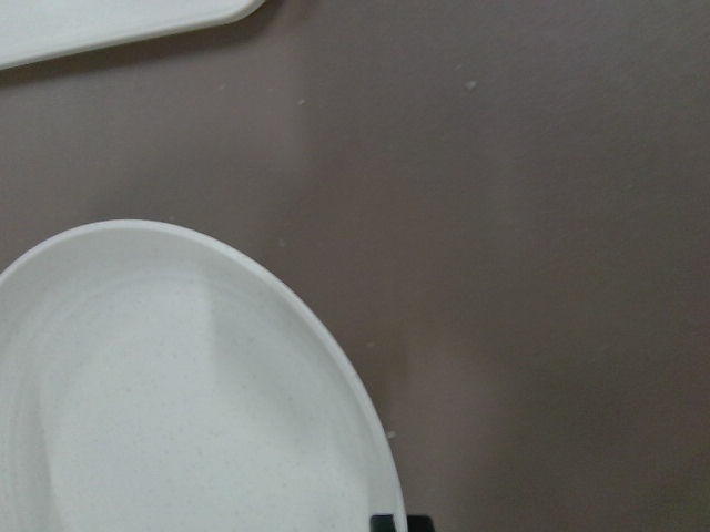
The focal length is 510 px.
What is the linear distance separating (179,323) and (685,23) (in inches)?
9.16

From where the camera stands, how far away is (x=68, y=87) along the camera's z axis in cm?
29.0

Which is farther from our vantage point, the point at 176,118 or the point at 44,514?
the point at 176,118

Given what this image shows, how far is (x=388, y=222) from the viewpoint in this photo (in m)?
0.229

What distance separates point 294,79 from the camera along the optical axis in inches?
9.52

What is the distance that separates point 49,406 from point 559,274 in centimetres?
22.5

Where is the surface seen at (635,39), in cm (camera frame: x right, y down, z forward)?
(10.5, -8.5, 19.2)

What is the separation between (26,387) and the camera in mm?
226

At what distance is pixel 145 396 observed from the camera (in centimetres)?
21.4

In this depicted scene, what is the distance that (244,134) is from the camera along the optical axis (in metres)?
0.252

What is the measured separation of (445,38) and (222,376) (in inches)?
6.80

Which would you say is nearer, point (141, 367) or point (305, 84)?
point (141, 367)

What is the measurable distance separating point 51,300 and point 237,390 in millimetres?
93

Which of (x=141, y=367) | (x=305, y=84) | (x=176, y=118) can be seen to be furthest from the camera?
(x=176, y=118)

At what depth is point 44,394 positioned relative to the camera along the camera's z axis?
0.225m

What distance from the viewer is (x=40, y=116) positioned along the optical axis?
29.9 cm

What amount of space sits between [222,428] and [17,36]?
26.4cm

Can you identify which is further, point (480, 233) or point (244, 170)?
point (244, 170)

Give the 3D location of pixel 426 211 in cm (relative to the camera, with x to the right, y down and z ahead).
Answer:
(3.0, -2.3, 22.3)

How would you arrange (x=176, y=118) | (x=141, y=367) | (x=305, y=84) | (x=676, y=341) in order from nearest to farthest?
(x=676, y=341), (x=141, y=367), (x=305, y=84), (x=176, y=118)

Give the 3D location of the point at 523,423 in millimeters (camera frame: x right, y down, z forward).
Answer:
(69, 66, 213)

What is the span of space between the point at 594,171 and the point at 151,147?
0.215m

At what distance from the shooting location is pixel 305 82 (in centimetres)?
24.0
